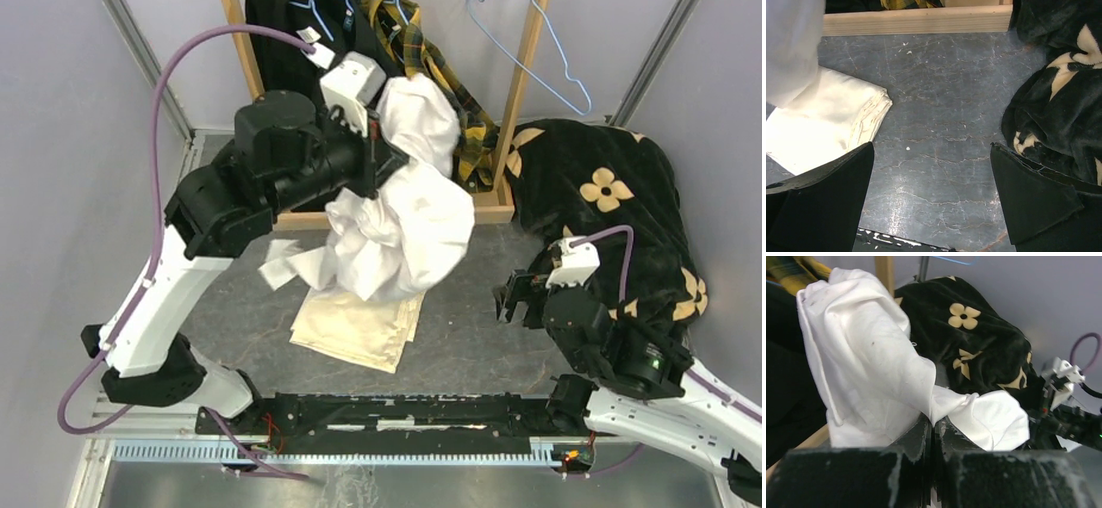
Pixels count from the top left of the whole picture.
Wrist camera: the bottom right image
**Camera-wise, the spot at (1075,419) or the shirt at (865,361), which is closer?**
That would be the shirt at (865,361).

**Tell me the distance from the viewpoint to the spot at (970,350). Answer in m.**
Close to 0.633 metres.

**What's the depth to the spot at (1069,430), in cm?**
33.6 centimetres or so.

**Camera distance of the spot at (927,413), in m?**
Around 0.117 metres.

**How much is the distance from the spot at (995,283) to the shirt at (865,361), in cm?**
Estimated: 71.5 centimetres.

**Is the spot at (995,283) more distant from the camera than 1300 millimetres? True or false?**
False.

